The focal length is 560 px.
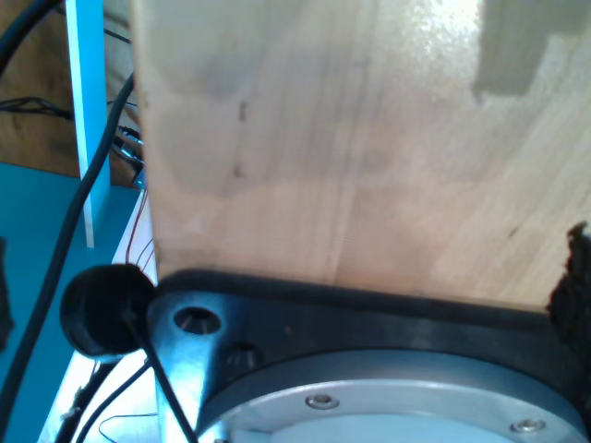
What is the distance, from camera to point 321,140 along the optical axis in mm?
107

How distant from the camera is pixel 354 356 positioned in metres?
0.137

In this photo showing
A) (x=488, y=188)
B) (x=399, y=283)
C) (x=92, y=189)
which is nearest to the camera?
(x=488, y=188)

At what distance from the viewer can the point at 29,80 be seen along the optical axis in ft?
3.015

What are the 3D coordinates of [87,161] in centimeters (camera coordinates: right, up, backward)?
(-35.4, 11.0, -97.3)

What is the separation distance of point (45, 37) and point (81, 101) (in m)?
0.111

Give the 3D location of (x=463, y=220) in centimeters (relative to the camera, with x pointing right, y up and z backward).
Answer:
(3.6, 0.1, -11.9)

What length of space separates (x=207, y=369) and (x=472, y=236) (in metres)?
0.080

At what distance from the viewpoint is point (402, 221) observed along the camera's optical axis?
0.394 ft

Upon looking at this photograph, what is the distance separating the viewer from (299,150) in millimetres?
109

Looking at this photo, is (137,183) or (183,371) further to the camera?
(137,183)

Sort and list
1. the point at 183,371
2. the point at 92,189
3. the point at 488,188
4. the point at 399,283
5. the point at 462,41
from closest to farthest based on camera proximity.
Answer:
the point at 462,41
the point at 488,188
the point at 399,283
the point at 183,371
the point at 92,189

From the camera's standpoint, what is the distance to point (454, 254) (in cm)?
12.6

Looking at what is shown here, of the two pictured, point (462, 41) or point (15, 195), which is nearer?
point (462, 41)

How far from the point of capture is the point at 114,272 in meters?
0.149

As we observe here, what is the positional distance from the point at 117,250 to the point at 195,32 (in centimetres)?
100.1

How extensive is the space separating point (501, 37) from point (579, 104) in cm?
2.0

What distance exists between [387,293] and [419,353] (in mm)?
16

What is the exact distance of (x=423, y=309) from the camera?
0.448 ft

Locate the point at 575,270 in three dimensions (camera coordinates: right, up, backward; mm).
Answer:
(63, -10, -127)

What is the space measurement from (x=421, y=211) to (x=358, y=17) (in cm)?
4.4

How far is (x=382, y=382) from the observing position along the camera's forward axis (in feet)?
0.443

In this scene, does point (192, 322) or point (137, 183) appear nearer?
point (192, 322)
